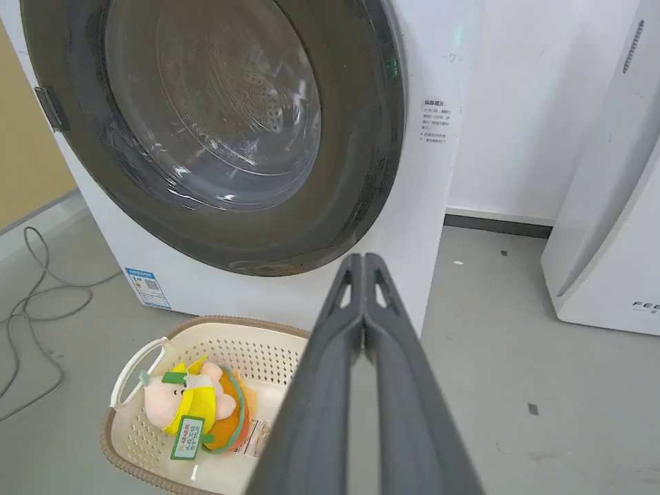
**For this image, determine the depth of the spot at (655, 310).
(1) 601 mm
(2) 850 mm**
1

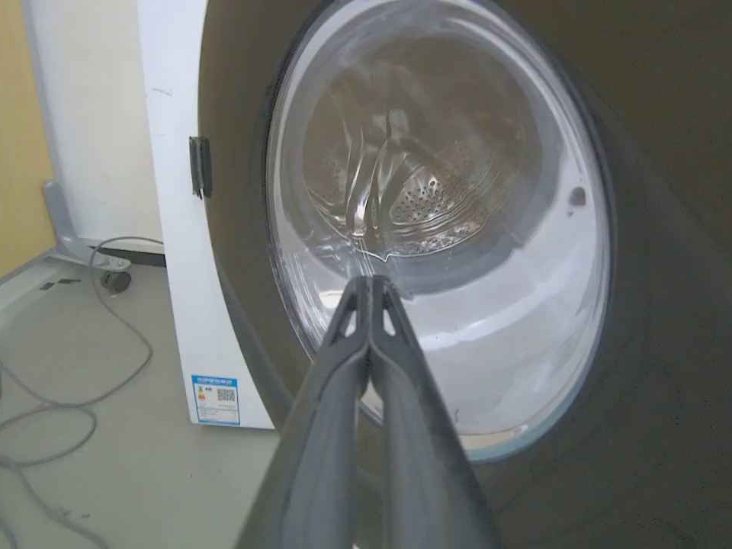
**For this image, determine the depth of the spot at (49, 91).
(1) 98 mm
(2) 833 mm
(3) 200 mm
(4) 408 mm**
2

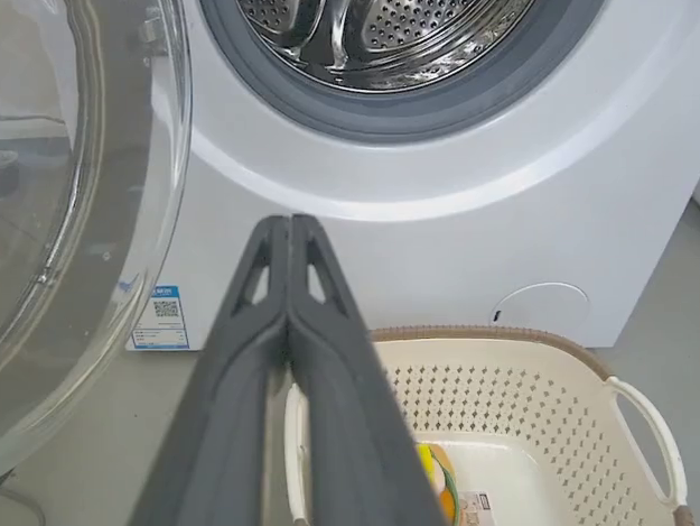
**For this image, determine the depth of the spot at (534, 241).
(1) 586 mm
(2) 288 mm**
1

